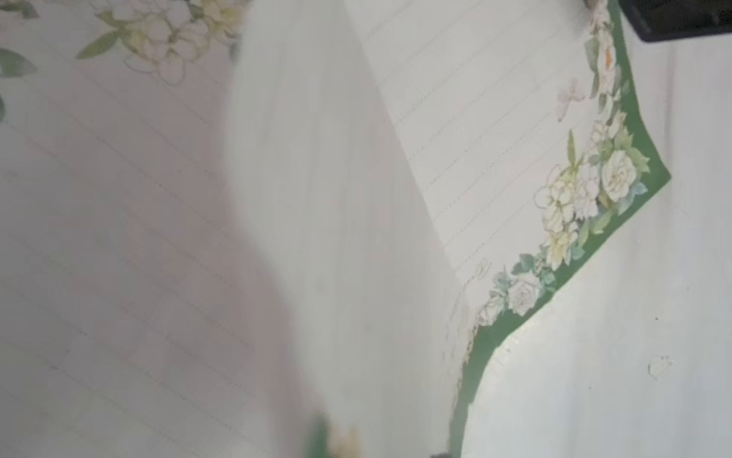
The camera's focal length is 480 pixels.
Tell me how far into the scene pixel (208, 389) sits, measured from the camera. Maybe 13.7 cm.
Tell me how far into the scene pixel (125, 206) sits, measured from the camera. Maybe 13.1 cm.
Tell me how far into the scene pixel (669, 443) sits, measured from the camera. Maybe 16.7 cm.
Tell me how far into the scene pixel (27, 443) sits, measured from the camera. Maybe 13.1 cm.
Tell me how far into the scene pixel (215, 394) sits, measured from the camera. Maybe 13.7 cm.
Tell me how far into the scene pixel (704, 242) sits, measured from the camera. Maybe 16.5 cm.
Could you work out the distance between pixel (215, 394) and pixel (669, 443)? Around 15.7 cm, point to point.
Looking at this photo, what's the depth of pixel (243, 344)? That's 13.8 cm.
